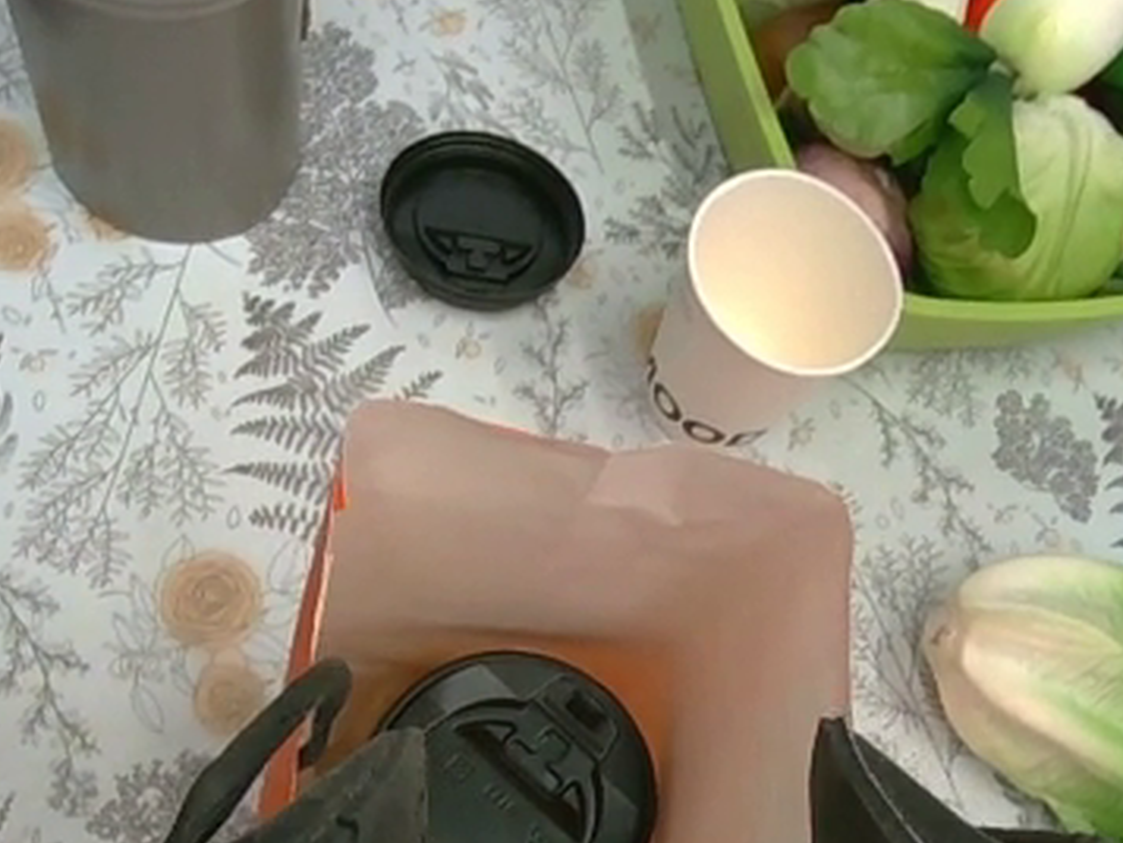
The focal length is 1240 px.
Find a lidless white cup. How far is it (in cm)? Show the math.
Position in the image: (787, 303)
Endpoints: (681, 286), (878, 350)
Apparent span = √((878 − 681)² + (350 − 286)²) = 207 px
Real span ≈ 8.3 cm
Distance from the camera = focal length × real span ÷ apparent span = 1240 × 8.3 ÷ 207 = 49.7 cm
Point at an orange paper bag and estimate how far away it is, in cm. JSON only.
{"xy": [681, 570], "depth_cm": 31.4}
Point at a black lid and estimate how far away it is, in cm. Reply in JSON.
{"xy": [542, 775], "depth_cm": 36.6}
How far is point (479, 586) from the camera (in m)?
0.324
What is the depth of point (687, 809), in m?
0.351
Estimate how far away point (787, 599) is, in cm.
28.9
